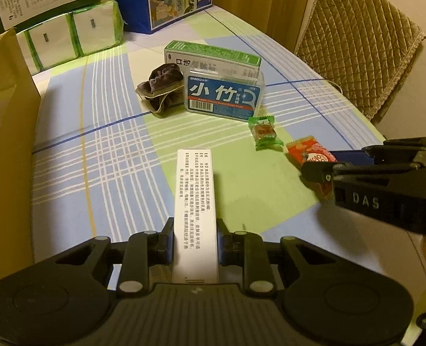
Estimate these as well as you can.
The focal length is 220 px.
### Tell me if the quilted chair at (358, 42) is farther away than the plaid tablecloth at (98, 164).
yes

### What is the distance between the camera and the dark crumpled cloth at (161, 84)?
about 8.5 inches

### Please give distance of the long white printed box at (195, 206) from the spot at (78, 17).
about 14.9 inches

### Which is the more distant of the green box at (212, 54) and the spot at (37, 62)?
the spot at (37, 62)

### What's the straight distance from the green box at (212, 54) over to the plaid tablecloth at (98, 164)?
about 6.9 inches

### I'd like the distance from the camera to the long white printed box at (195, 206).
about 5.4 inches

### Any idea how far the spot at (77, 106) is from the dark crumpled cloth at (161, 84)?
about 5.2 inches

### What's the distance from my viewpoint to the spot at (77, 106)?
about 9.8 inches

